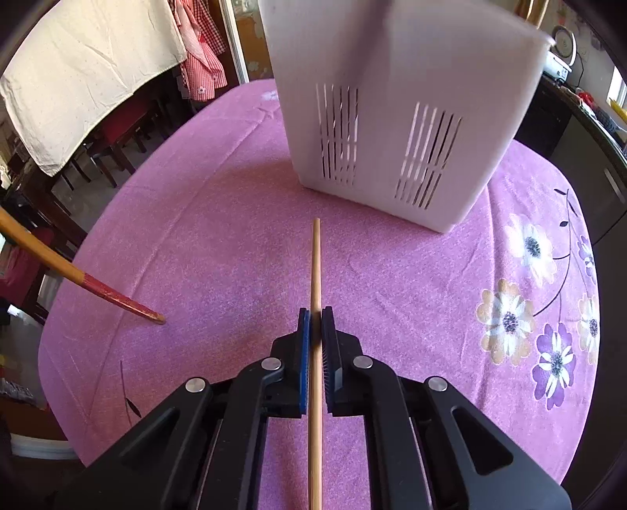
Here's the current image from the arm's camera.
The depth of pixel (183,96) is 34.5 in.
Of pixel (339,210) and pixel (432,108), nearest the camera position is pixel (432,108).
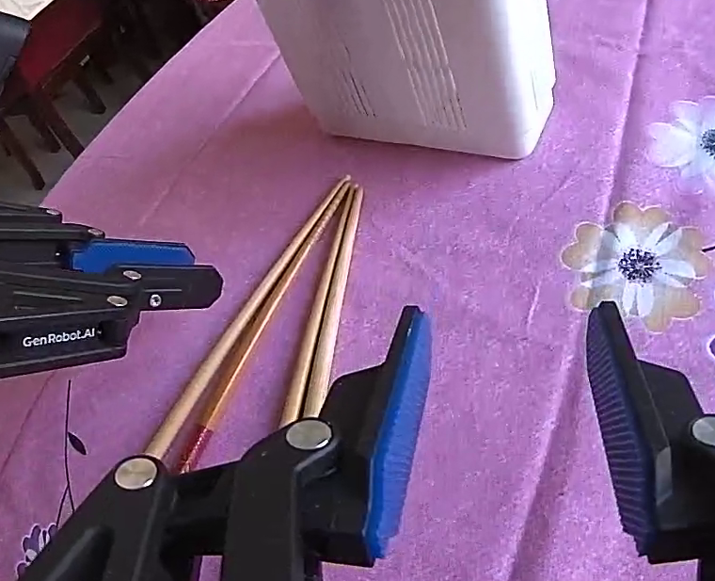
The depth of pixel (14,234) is 8.2 in.
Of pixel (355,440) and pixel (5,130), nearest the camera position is pixel (355,440).
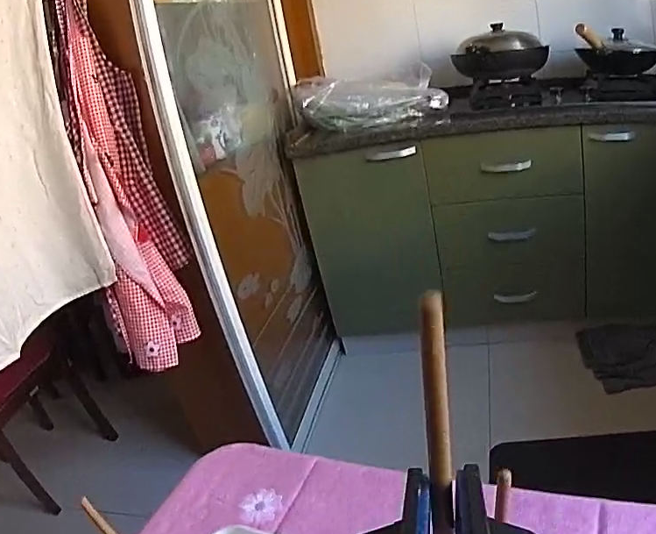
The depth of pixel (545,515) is 14.0 in.
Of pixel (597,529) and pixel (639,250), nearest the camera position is pixel (597,529).
